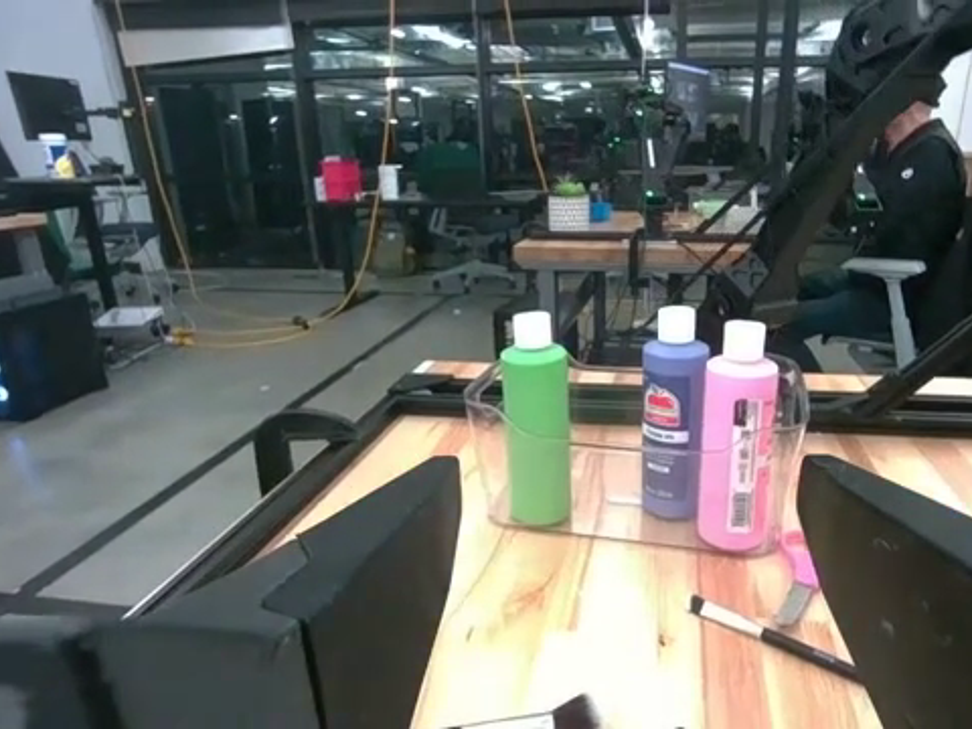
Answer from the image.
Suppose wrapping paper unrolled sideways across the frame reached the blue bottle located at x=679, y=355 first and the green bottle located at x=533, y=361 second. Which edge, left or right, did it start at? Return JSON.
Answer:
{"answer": "right"}
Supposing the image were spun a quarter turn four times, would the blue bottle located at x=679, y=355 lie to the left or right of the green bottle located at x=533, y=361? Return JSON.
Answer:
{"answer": "right"}
